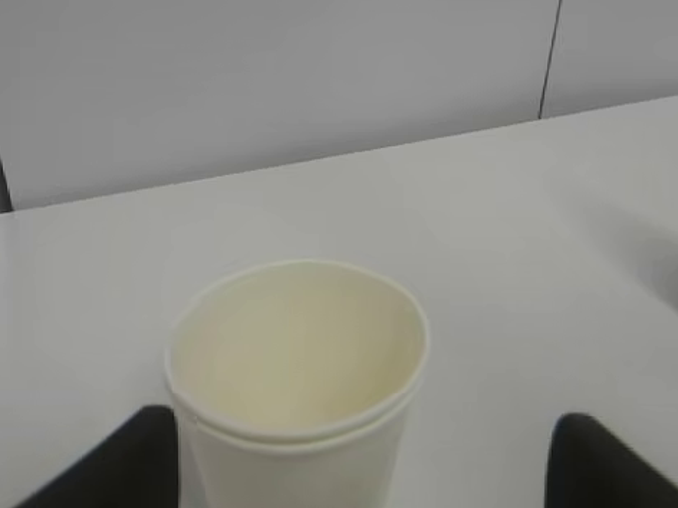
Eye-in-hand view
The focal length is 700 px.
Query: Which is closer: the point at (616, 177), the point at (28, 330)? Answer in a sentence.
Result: It looks like the point at (28, 330) is nearer.
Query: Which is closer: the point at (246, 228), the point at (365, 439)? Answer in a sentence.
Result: It looks like the point at (365, 439) is nearer.
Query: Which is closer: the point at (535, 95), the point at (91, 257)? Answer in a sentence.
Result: It looks like the point at (91, 257) is nearer.
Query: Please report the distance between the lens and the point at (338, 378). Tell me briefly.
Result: 0.231 m from the camera.
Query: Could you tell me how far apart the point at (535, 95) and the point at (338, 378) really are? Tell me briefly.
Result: Estimated: 0.405 m.
